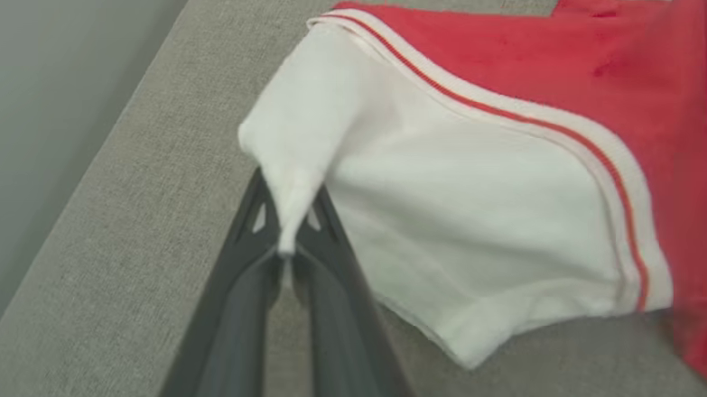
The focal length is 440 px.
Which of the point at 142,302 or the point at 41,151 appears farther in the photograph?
the point at 41,151

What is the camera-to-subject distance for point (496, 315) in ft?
0.502

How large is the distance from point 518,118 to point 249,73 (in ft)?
0.484

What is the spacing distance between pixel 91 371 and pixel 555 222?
202 mm

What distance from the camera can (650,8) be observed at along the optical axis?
0.213 m

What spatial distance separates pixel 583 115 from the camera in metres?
0.163

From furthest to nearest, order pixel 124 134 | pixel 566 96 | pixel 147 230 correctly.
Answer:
pixel 124 134 > pixel 147 230 > pixel 566 96

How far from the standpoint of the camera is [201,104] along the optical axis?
0.783 ft

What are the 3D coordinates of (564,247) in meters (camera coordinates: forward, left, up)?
(0.141, -0.059, -0.013)

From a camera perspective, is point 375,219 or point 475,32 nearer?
point 375,219

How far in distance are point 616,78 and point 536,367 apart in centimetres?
11.1

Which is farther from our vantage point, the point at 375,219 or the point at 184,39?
the point at 184,39

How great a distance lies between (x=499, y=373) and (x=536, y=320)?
36mm

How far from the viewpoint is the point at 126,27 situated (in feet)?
1.468

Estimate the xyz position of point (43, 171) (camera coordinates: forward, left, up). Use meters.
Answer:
(0.418, 0.330, 0.025)

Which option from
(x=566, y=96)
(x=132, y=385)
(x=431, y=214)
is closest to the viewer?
(x=431, y=214)

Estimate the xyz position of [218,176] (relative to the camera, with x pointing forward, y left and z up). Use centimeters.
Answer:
(22.0, 6.9, 1.1)

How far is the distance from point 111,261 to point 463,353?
17.0cm

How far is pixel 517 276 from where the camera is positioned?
14.9 cm

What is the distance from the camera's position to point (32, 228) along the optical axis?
1.383ft

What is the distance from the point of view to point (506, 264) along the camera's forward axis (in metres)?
0.144

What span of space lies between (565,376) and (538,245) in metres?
0.070

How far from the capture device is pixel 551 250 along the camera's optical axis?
0.462ft
